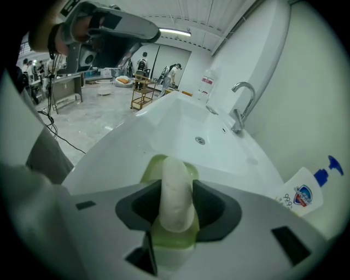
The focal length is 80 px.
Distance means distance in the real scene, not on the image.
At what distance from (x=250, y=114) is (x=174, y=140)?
2.170 ft

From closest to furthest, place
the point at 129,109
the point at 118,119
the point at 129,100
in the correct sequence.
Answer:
1. the point at 118,119
2. the point at 129,109
3. the point at 129,100

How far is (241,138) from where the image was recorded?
0.371 m

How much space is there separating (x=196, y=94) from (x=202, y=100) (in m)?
0.156

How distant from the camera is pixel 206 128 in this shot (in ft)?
2.070

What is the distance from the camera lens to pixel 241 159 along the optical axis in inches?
10.34

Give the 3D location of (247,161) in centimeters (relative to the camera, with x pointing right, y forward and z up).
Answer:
(26.0, 24.1, -8.3)

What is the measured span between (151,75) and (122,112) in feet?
12.583

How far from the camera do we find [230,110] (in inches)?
23.75

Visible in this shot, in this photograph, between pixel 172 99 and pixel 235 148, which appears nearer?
pixel 235 148

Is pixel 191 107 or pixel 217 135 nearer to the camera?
pixel 217 135

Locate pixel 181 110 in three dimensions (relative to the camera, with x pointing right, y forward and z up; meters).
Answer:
(0.042, 0.679, 0.234)

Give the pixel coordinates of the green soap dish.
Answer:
(154, 167)

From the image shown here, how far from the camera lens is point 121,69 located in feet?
9.998

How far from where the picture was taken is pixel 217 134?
47.4 cm

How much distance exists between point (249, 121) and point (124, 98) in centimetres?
314.6

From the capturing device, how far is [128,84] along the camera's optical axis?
10.297ft

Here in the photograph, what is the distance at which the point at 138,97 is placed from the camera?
2530 millimetres
